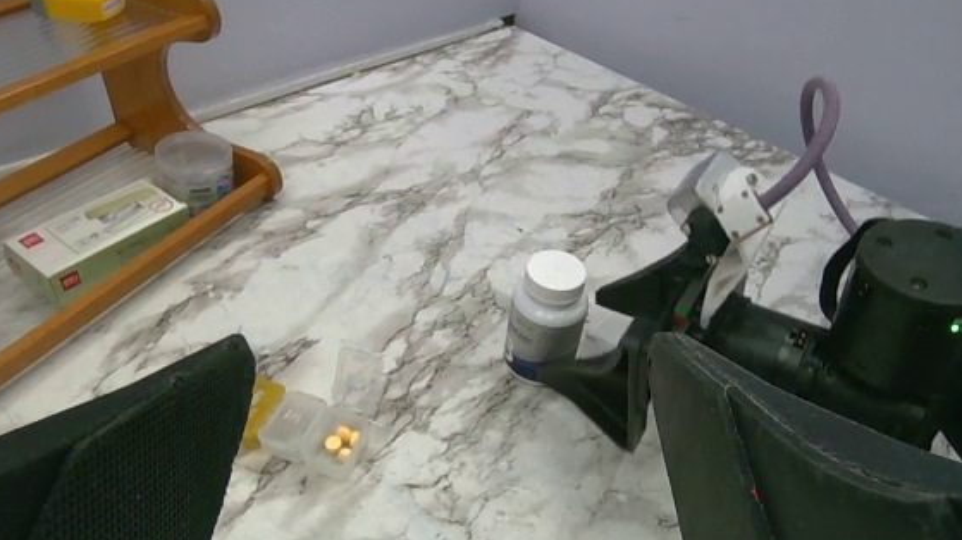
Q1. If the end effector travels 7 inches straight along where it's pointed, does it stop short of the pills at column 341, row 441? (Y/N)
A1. N

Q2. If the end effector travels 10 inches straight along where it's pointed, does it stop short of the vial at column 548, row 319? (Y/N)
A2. N

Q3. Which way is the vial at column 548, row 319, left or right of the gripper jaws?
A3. Should be right.

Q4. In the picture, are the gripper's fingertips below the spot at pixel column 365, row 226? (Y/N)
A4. Y.

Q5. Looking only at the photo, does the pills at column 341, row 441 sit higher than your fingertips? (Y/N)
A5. N.

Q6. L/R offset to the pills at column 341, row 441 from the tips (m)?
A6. That's 0.08 meters left.

